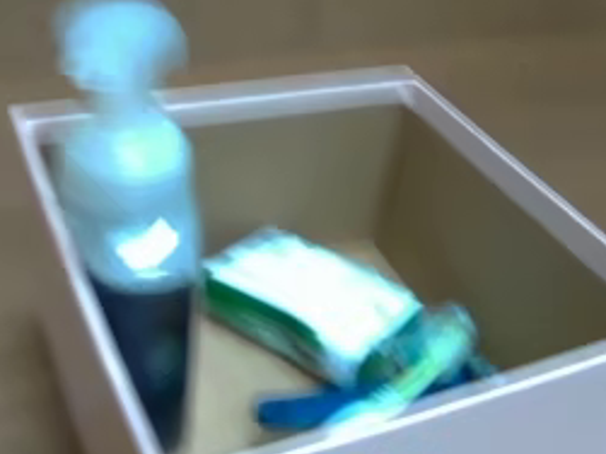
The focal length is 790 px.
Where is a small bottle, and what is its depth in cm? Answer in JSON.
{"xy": [129, 167], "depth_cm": 24.0}
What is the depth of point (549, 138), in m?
0.563
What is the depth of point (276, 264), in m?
0.368
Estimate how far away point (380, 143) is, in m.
0.396
